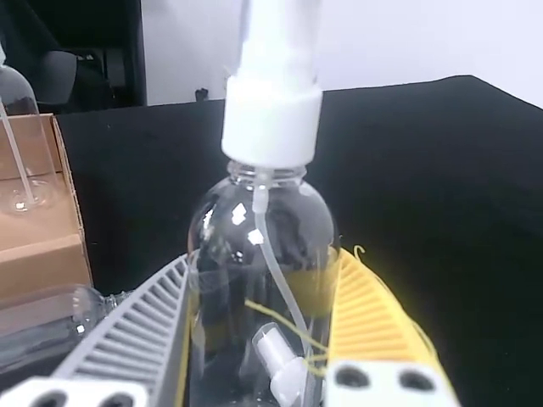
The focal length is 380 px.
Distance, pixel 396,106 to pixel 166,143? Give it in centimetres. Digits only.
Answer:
34.8
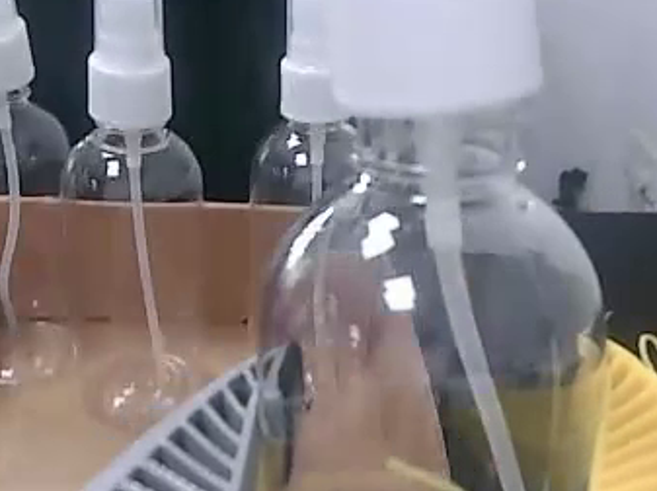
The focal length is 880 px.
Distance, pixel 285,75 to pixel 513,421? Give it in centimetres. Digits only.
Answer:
19.0
